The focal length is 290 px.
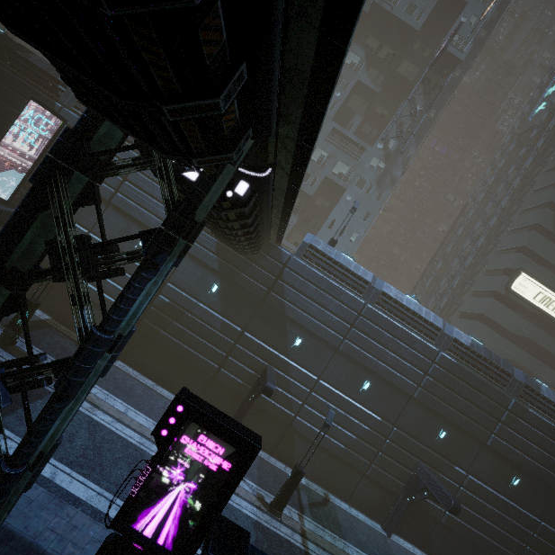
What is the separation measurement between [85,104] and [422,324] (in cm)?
2134

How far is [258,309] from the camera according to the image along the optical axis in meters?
19.3

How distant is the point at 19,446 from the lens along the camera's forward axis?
5.45 meters

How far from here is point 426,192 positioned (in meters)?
59.0

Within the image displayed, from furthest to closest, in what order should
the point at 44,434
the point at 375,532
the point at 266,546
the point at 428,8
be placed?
the point at 428,8 → the point at 375,532 → the point at 266,546 → the point at 44,434

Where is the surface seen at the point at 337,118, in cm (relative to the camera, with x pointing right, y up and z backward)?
(747, 1977, -3594)

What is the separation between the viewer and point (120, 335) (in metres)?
6.35

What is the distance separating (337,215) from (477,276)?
19.6 metres

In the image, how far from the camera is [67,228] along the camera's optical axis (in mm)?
5587

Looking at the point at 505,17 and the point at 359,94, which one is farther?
the point at 505,17

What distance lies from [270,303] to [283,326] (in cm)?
178

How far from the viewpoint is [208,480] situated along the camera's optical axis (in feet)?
21.3

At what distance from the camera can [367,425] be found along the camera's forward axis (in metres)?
19.1

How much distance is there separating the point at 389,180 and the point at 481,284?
16789 millimetres

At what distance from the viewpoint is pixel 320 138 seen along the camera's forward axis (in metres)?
34.2

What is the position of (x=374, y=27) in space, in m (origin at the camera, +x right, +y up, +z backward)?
(11.53, 29.71, -34.46)

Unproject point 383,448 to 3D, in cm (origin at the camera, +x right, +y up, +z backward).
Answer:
(707, -1141, -1910)

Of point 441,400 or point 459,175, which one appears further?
point 459,175

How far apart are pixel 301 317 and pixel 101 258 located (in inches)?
553

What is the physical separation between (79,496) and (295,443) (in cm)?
1287

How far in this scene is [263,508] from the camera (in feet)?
45.8

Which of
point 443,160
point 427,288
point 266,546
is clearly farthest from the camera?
point 443,160
